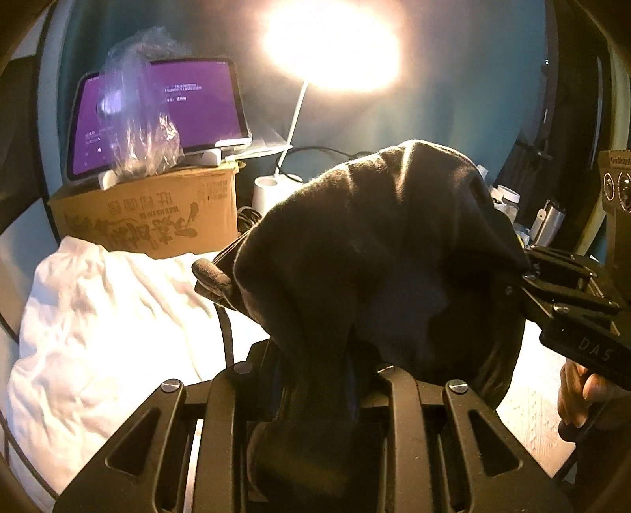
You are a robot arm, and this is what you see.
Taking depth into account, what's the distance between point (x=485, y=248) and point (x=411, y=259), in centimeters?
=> I get 4.1 centimeters.
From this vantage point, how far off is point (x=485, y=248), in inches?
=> About 3.8 inches from the camera.
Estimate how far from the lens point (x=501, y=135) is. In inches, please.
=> That's 14.2 inches.
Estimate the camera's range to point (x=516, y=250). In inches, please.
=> I'd estimate 3.6 inches.
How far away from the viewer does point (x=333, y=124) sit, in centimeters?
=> 37.5 centimeters or so.
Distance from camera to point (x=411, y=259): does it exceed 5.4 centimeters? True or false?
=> true
